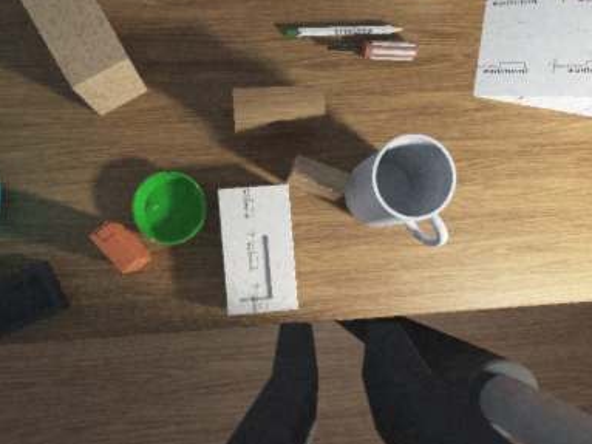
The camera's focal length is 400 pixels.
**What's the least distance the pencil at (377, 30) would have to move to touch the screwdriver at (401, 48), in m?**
0.011

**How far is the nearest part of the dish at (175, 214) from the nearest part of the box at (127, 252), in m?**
0.012

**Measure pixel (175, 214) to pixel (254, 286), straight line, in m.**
0.119

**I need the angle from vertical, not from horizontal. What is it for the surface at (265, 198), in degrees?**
90

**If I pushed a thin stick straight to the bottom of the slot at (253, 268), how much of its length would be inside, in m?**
0.003

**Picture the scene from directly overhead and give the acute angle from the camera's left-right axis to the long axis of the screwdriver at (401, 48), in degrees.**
0

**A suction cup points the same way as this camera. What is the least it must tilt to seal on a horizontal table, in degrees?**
9

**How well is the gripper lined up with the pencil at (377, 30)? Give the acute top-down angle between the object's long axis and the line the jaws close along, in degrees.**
3

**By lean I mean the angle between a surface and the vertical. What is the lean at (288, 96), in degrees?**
90

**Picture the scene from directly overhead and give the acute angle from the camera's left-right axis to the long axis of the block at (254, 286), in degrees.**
85

